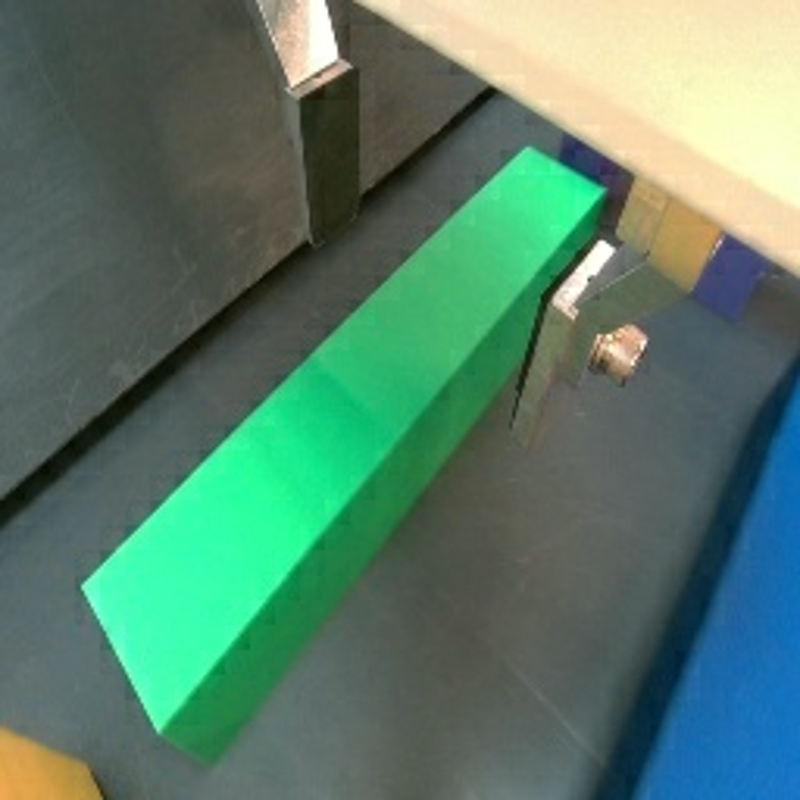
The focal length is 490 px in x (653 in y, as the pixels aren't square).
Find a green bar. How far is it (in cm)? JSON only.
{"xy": [207, 607], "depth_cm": 11.7}
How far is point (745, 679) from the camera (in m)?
0.11
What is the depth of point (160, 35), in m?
0.19
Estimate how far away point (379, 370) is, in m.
0.15
